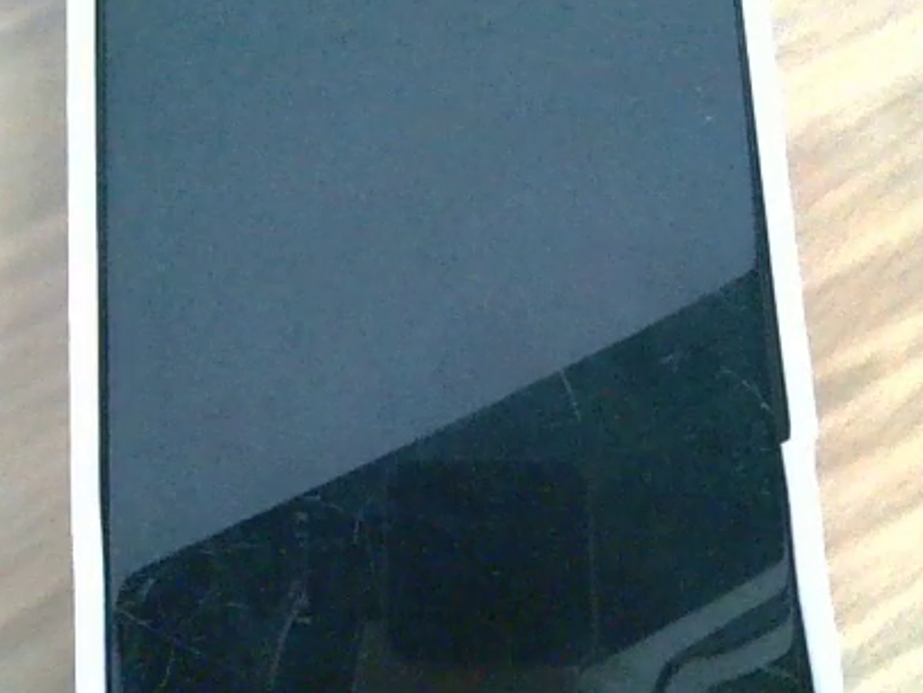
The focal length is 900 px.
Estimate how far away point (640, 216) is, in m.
0.09
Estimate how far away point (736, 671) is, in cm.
8.3
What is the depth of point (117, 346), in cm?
8.7
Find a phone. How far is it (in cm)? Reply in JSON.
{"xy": [460, 657], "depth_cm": 8.2}
